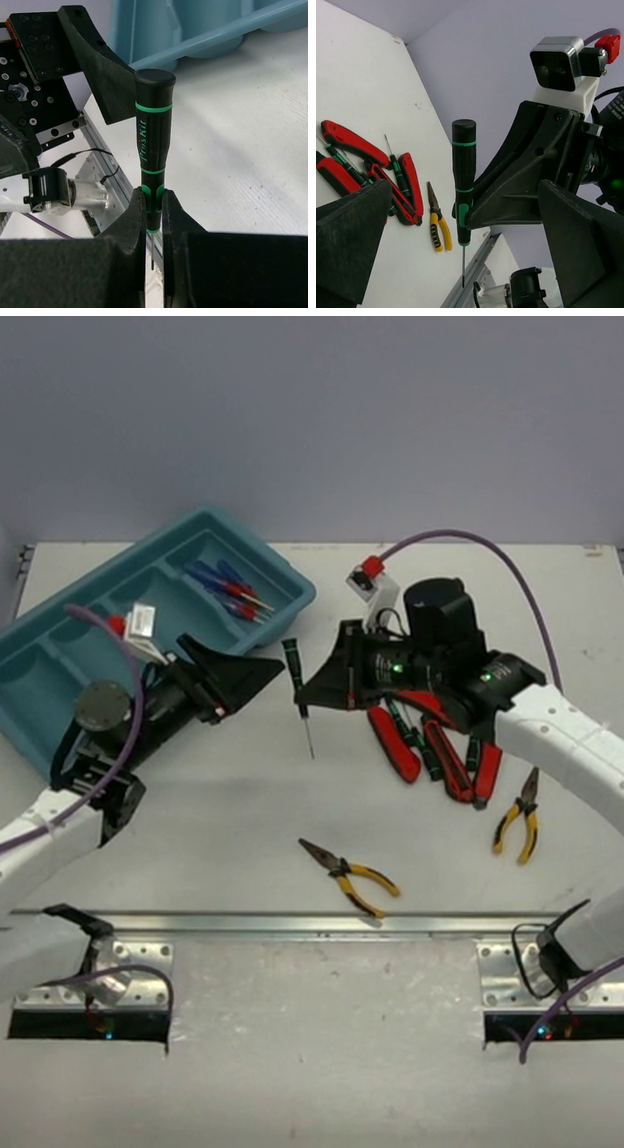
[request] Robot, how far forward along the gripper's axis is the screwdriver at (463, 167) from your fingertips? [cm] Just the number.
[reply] 1.3
